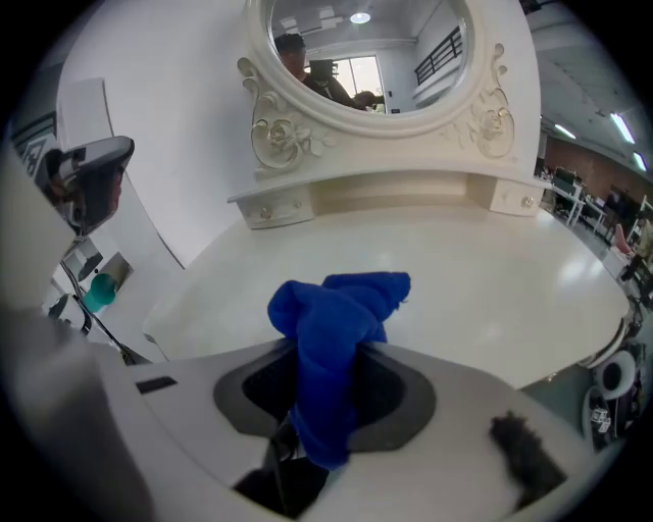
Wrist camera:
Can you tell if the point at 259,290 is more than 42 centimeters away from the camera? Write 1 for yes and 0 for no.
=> 0
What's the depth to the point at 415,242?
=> The camera depth at the point at 415,242 is 20.3 centimeters.
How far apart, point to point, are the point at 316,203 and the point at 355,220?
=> Straight-line distance, the point at 316,203 to the point at 355,220: 10.8 centimeters.
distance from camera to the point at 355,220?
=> Relative to the camera, the point at 355,220 sits at a depth of 28.0 centimeters.
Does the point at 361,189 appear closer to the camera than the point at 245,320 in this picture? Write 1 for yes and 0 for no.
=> 0
